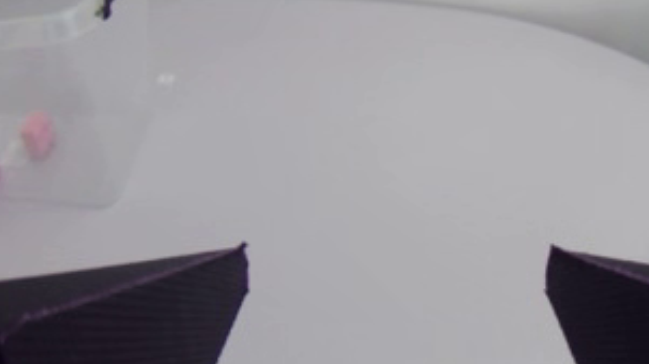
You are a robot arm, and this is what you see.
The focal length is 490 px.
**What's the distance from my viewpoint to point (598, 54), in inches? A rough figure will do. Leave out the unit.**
24

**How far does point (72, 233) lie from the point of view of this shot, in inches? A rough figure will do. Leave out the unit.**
14

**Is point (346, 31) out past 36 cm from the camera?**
yes

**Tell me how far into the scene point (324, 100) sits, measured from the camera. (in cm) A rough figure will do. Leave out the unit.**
51

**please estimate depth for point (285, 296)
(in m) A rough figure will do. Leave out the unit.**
0.33

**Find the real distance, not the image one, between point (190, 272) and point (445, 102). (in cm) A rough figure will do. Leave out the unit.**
46

